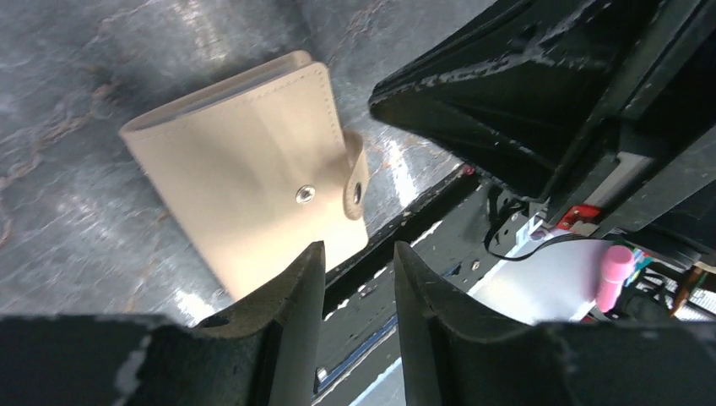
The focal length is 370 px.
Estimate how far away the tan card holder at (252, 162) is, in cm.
15.9
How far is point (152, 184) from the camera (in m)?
0.143
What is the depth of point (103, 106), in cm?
12.2
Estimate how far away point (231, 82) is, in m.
0.143
